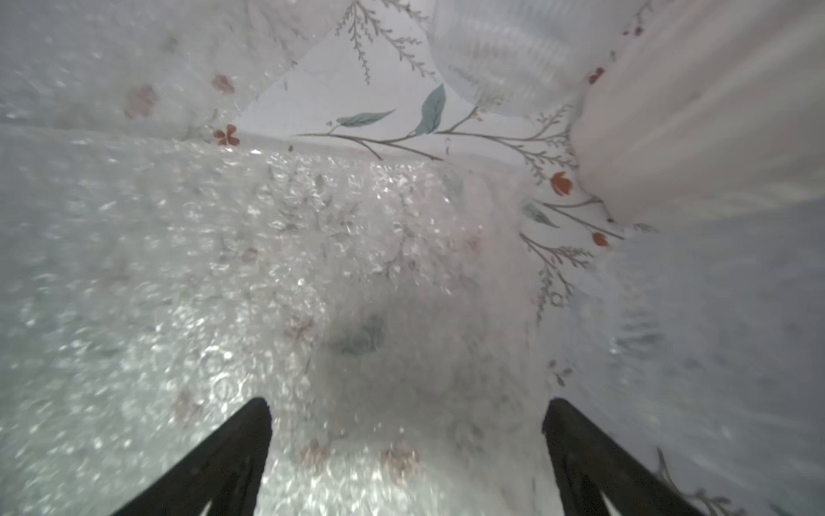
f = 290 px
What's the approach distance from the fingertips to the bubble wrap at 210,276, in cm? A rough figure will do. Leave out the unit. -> 5
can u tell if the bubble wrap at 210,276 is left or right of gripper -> left
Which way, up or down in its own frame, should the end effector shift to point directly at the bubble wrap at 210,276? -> up
